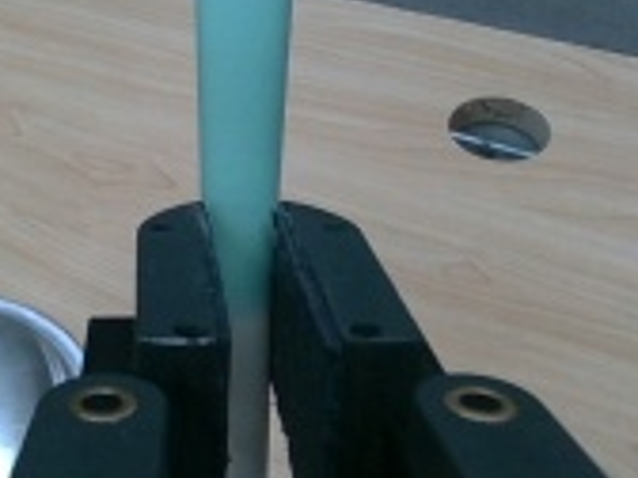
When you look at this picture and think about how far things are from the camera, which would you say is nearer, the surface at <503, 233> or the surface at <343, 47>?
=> the surface at <503, 233>
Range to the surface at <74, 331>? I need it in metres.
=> 0.350 m
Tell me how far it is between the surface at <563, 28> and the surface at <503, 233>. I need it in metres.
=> 1.246 m
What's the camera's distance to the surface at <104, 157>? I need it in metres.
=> 0.424 m
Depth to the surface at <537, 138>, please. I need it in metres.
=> 0.443 m
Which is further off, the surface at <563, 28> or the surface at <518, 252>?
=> the surface at <563, 28>
